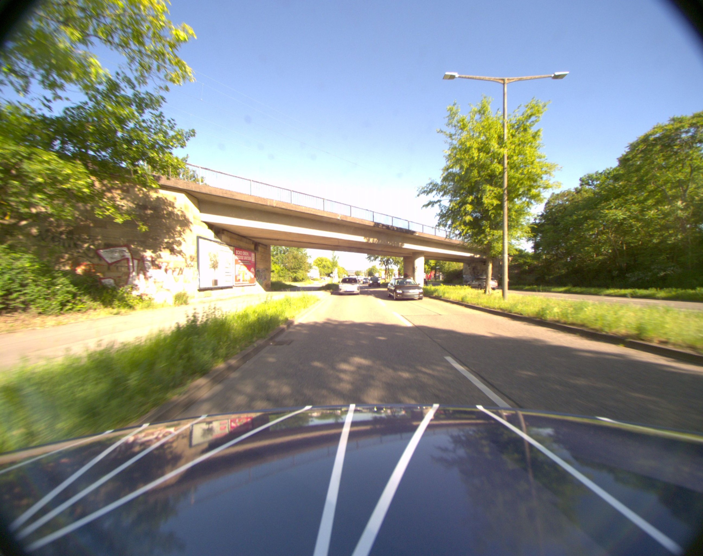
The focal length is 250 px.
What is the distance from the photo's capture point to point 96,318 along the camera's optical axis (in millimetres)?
8167

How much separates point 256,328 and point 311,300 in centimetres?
766

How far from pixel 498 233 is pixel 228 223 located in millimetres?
15969

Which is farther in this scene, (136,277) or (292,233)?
(292,233)

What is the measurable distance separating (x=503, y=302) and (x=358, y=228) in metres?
12.0

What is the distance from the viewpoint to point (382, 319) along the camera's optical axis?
1010 cm

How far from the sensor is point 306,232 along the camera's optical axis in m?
17.3

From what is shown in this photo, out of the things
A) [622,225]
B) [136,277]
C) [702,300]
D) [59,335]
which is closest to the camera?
[59,335]

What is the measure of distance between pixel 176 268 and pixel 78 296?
3541mm

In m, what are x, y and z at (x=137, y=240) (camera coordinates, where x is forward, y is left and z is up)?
(10.63, 9.29, 1.72)

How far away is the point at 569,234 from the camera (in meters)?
29.5

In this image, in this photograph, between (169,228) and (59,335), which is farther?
(169,228)

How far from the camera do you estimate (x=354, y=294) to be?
70.4 ft

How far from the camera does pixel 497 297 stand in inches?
601

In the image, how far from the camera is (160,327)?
7.65m

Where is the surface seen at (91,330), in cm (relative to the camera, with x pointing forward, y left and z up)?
(701, 742, -142)

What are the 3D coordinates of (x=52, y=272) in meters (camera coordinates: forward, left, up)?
(7.32, 8.89, 0.24)

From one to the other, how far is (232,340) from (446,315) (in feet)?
28.6

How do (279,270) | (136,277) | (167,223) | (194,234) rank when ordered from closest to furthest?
(136,277)
(167,223)
(194,234)
(279,270)

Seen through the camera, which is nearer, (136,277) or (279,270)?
(136,277)

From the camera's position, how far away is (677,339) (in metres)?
4.91

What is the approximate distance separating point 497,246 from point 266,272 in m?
18.6

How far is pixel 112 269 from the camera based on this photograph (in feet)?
33.2
